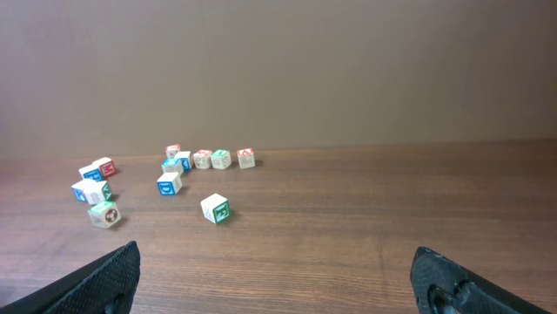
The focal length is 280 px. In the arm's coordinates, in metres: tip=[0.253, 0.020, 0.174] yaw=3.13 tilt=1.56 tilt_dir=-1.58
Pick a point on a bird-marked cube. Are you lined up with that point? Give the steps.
Bird-marked cube: at (169, 182)
Where the gripper would land if lowered vertically: below the image
Error right in the image ≈ -0.207 m
Error up in the image ≈ 0.363 m
Image right, in the arm's axes = (cos(yaw), sin(yaw)) = (cos(3.13), sin(3.13)) = (-1.000, 0.012)
Image up, in the arm's axes = (-sin(yaw), cos(yaw)) = (-0.012, -1.000)
Move = error right · image right + error up · image up = -0.207 · (-1.000, 0.012) + 0.363 · (-0.012, -1.000) = (0.203, -0.365) m
Goal = tip + move = (0.253, 0.020) + (0.203, -0.365) = (0.456, -0.345) m
Distance to move = √(0.203² + (-0.365)²) = 0.418 m
Lined up (within 0.02 m)? 0.418 ≥ 0.02, so no
